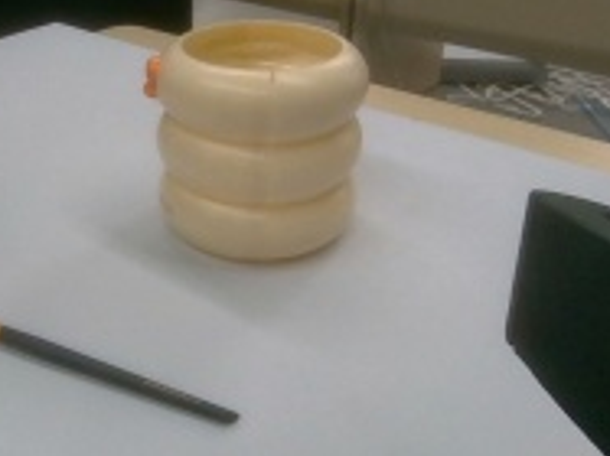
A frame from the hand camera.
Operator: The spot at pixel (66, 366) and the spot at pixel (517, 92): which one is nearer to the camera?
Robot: The spot at pixel (66, 366).
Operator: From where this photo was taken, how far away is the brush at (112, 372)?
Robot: Approx. 28 centimeters.
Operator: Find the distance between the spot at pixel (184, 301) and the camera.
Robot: Approx. 33 centimeters.
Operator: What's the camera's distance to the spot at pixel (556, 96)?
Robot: Approx. 248 centimeters.
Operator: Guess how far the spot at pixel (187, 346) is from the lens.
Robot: Approx. 31 centimeters.
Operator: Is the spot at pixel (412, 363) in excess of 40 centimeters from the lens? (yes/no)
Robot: No.
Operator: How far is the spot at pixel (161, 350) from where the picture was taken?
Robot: Approx. 30 centimeters.
